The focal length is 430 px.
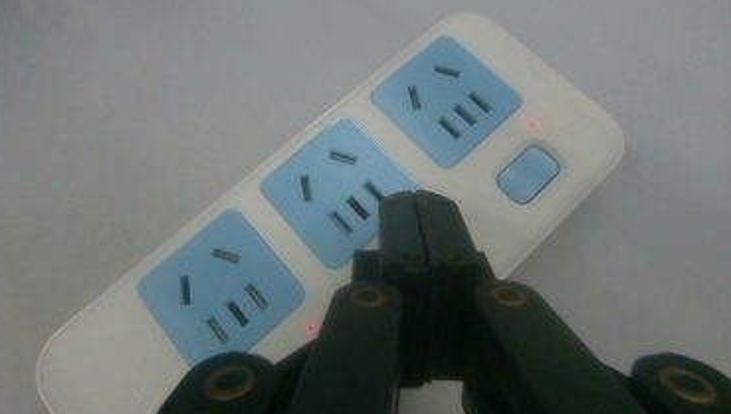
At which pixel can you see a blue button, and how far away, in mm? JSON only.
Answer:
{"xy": [527, 173], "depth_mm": 120}

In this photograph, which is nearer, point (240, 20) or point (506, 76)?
point (506, 76)

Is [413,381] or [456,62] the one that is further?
[456,62]

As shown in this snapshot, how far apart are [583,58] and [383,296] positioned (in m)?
0.14

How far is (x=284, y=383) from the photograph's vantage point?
6.1cm

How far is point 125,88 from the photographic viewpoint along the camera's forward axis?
17.1cm

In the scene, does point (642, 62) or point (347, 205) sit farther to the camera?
point (642, 62)

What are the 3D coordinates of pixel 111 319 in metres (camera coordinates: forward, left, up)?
(0.114, 0.066, -0.030)

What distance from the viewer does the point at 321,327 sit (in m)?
0.07

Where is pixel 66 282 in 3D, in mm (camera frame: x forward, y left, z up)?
(149, 102, -26)

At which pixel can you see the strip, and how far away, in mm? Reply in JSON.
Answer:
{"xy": [254, 248], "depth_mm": 117}

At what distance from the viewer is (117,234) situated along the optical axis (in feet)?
0.50

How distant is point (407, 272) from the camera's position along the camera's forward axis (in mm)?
76

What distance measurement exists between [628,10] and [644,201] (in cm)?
8.1

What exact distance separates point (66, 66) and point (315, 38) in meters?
0.10

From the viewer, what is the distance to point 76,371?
0.11 metres

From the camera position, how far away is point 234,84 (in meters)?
0.17

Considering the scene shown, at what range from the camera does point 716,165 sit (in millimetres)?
148

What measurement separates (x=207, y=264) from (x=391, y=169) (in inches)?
2.22
